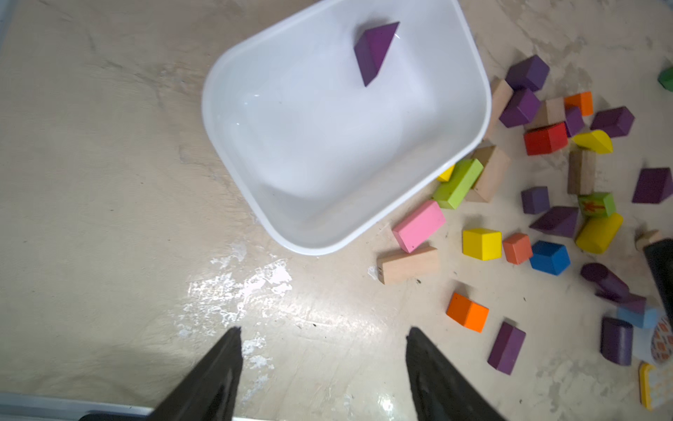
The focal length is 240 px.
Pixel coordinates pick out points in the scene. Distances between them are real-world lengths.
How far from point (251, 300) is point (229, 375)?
0.170m

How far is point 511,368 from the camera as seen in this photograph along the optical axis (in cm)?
31.8

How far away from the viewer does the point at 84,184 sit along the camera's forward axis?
0.202 meters

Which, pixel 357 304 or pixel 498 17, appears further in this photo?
pixel 498 17

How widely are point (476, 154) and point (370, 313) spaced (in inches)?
8.88

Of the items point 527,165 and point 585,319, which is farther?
point 585,319

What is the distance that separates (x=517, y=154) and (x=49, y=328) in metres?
0.536

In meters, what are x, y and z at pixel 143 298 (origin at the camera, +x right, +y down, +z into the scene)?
(-0.168, 0.082, 0.218)

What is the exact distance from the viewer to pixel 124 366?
21.7 cm

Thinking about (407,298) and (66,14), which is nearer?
(66,14)

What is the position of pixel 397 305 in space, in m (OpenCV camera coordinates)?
(0.088, 0.115, 0.285)

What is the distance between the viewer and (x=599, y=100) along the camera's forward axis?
0.346 meters

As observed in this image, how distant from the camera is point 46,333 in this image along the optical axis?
0.660 ft

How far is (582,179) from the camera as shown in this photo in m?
0.334

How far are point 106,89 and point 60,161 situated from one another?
0.068 meters

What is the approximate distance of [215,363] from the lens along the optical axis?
0.073m

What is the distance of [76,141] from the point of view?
199 millimetres
